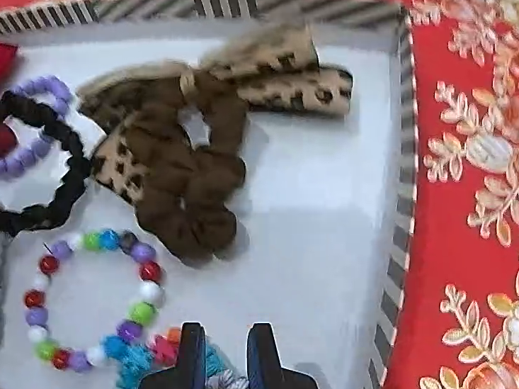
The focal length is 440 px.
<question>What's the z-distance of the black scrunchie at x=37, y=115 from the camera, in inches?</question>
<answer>7.1 in from the camera.</answer>
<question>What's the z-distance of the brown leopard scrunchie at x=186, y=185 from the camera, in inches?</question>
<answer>7.0 in from the camera.</answer>
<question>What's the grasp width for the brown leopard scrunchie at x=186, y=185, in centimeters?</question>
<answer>roughly 4.6 cm</answer>
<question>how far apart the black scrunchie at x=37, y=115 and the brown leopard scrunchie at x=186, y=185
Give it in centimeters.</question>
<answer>About 7.6 cm apart.</answer>
